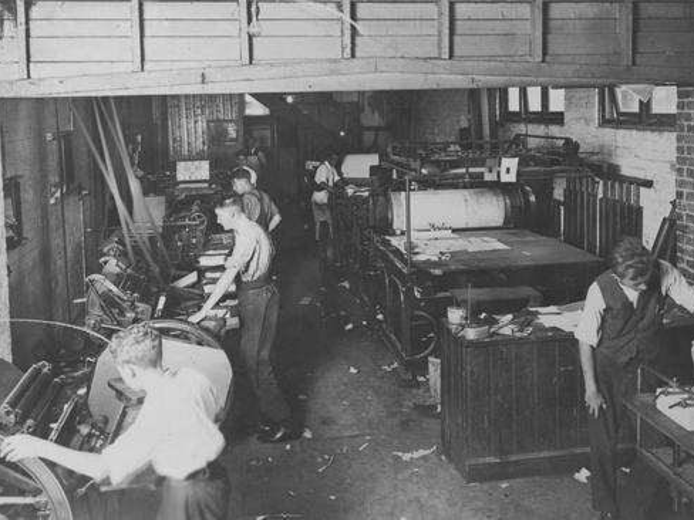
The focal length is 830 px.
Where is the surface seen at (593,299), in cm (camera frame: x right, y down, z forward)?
(158, 25, 535)

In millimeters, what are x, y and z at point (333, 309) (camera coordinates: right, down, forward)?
(-196, 712, 12086)

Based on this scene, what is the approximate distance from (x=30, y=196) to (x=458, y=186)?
5.29 metres

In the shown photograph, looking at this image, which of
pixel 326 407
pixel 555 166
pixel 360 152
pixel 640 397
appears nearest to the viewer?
pixel 640 397

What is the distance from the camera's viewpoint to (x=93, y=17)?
6247mm

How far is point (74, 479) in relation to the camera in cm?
453

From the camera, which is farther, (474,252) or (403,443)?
(474,252)

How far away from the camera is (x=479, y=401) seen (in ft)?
20.2

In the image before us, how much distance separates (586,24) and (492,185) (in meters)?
4.09

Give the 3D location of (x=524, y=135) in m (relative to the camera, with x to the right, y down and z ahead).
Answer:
(2.43, -1.71, 11.45)

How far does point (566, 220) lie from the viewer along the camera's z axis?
10.9 meters

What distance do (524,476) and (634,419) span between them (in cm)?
120

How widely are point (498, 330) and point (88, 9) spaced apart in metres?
3.91

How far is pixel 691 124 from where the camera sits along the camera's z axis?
23.7 ft

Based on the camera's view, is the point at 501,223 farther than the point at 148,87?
Yes

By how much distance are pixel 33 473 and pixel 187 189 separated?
1026cm

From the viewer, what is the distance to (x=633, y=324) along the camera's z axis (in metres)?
5.32

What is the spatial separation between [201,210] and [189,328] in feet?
18.1

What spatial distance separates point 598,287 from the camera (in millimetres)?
5335

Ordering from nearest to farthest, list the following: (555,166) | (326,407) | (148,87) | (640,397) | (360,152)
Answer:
(640,397)
(148,87)
(326,407)
(555,166)
(360,152)

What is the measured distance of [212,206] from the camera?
12.3 m

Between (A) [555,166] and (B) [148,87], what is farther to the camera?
(A) [555,166]

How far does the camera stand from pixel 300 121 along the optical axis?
18.2 m
